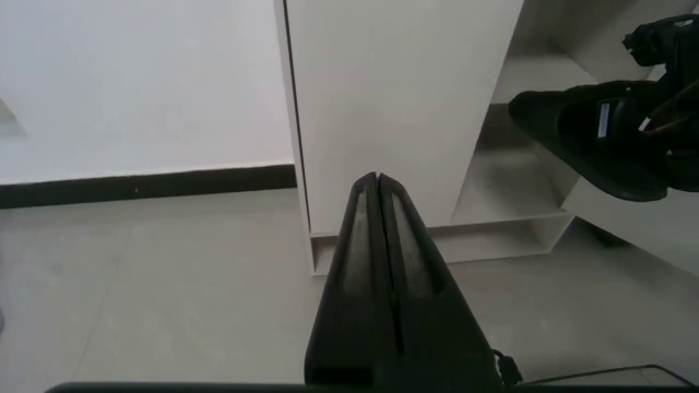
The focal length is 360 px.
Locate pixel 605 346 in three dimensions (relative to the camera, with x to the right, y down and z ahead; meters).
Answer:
(0.420, 0.242, 0.572)

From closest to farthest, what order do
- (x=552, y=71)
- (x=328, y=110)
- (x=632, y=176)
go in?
(x=632, y=176)
(x=328, y=110)
(x=552, y=71)

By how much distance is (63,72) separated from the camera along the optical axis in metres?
0.553

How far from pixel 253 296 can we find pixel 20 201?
1.667 ft

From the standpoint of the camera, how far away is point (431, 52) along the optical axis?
0.359m

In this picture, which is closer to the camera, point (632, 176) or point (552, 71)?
point (632, 176)

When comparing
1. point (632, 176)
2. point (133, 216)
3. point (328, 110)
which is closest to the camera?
point (632, 176)

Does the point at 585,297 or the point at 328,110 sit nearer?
the point at 328,110

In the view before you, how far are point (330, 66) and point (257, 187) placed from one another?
0.430 meters

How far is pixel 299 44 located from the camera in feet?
1.101

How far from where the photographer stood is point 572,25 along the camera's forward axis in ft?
1.799

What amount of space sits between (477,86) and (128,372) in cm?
62.9

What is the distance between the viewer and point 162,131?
0.640 m

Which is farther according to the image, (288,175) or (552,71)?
(288,175)

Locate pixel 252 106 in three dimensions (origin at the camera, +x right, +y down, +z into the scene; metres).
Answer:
(-0.170, -0.164, 0.629)

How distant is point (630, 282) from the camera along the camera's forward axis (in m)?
0.653

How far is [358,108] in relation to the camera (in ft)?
1.292

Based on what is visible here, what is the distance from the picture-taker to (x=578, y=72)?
53.1 centimetres

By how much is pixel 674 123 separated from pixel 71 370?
799 millimetres

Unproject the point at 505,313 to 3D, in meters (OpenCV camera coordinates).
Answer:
(0.269, 0.198, 0.606)

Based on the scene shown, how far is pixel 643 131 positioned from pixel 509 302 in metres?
0.392

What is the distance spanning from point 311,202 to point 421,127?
0.577 feet

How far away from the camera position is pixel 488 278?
65.1 cm
